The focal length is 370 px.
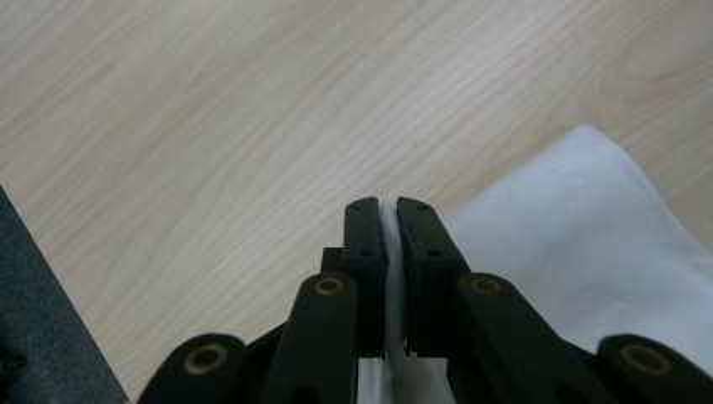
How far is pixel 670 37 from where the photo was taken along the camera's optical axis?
0.20 m

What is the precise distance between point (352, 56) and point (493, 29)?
0.09 meters

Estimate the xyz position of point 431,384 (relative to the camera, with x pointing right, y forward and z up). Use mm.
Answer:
(17, 82, -41)

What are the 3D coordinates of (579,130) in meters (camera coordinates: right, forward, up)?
(0.127, 0.207, 0.041)

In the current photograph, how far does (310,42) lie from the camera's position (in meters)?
0.24

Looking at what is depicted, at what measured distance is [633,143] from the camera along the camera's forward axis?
0.20 m

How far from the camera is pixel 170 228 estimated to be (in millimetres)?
249

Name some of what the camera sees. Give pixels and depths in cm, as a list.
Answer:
- white cloth [572, 244]: 20.5 cm

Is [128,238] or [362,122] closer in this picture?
[362,122]

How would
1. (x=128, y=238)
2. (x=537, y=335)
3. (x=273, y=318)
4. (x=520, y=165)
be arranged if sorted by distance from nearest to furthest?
(x=537, y=335) < (x=520, y=165) < (x=273, y=318) < (x=128, y=238)

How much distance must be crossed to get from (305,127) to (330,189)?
0.04 meters

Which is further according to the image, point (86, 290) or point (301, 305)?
point (86, 290)

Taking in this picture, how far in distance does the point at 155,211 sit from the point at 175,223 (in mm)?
18

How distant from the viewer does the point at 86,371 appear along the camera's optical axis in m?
1.03

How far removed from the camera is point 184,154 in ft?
0.82

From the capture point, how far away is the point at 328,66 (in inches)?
9.23

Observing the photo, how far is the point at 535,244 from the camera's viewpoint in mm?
208

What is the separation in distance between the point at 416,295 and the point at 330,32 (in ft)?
0.68
